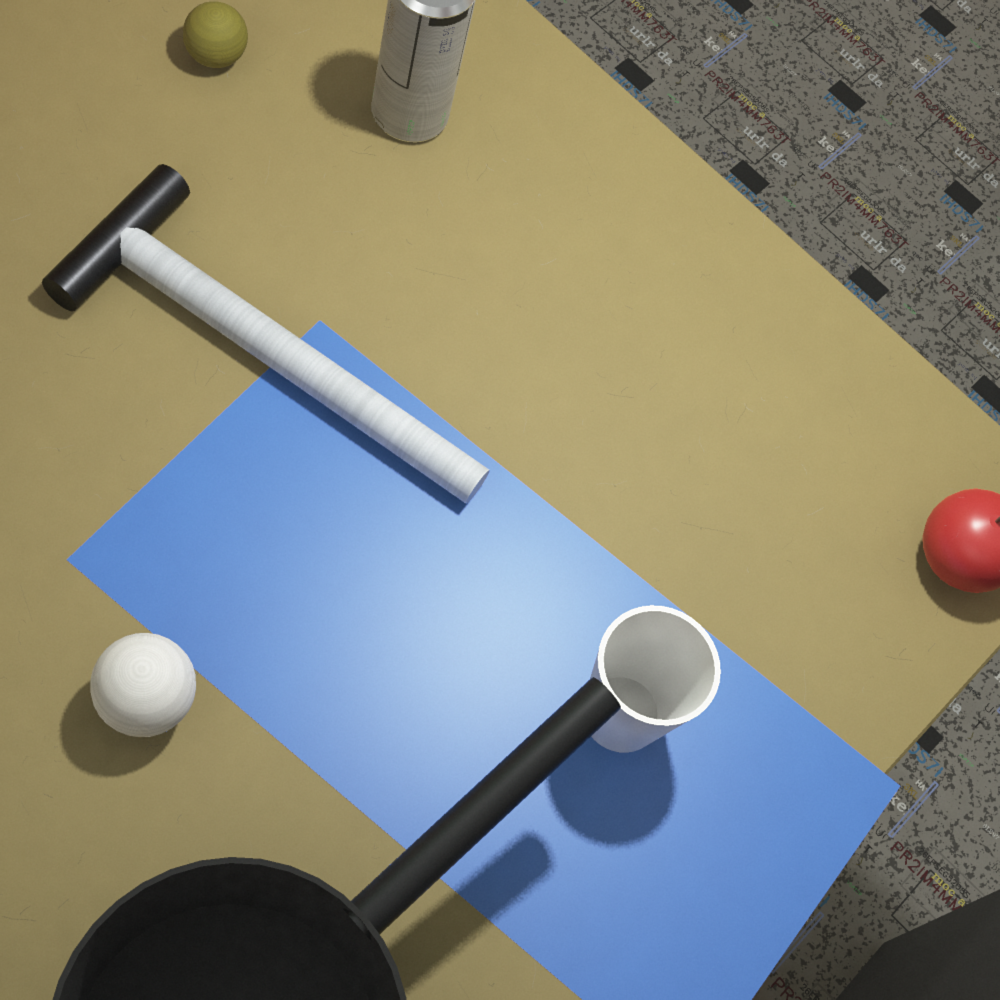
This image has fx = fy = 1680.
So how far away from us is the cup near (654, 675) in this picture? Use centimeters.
97.9
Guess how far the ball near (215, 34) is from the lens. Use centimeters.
109.5
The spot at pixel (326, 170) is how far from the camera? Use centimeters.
111.1
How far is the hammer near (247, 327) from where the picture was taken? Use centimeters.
102.6
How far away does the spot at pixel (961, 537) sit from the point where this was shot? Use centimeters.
101.7
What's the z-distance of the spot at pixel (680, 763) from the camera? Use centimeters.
98.3
